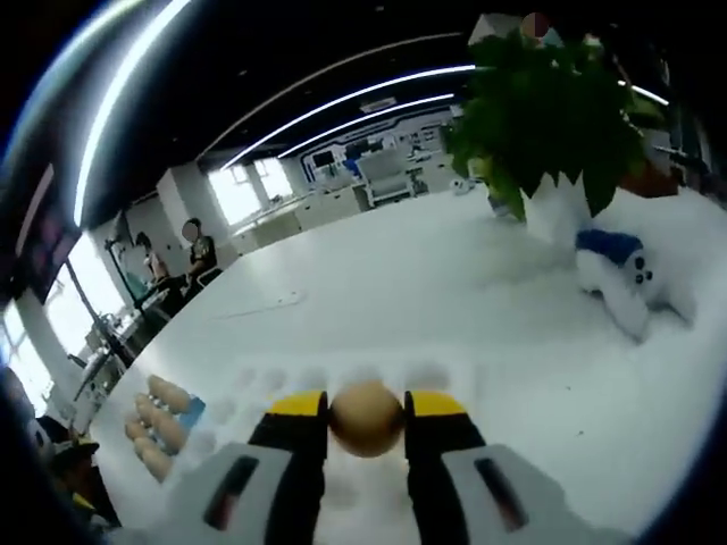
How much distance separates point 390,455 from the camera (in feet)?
0.41

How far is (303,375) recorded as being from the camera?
229 mm

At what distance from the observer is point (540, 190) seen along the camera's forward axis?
0.25m

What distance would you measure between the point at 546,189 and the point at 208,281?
249.0cm

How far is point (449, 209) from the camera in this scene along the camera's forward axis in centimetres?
62.9

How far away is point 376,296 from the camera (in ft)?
1.23

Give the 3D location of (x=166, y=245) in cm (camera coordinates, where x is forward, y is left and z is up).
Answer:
(350.8, 403.3, 70.2)

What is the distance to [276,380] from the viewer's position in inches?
9.20

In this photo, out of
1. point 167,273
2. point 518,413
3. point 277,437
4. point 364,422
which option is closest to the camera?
point 277,437

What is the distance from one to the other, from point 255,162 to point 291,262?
22.009 feet

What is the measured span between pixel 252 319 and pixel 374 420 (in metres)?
0.45

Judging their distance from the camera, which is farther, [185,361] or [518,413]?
[185,361]

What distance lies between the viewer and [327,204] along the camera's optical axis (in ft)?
8.62

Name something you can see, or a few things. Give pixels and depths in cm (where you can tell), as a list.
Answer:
- blue egg tray (193, 412): 21.9 cm
- white tray (267, 382): 23.5 cm
- tan egg (366, 420): 8.9 cm
- potted green plant (545, 112)
- blue-and-white soft toy (619, 267)

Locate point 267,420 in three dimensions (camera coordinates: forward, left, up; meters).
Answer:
(0.075, 0.038, -0.054)

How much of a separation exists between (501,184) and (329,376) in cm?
31.6

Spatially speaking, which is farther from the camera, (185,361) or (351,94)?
(351,94)

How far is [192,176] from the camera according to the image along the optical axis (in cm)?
338.4
